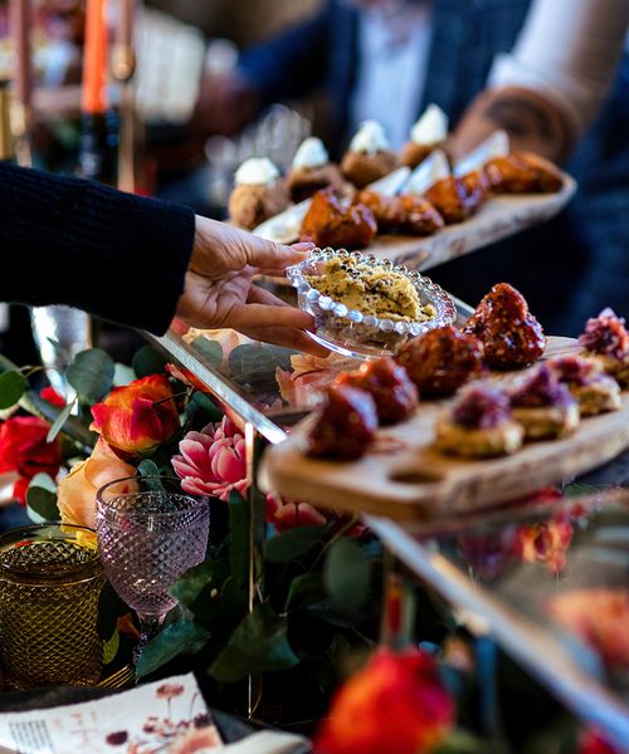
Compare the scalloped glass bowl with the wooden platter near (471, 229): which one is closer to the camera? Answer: the scalloped glass bowl
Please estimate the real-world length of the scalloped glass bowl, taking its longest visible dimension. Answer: 11 centimeters
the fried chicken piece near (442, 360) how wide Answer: 5 centimeters
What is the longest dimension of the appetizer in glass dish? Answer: 12 centimeters
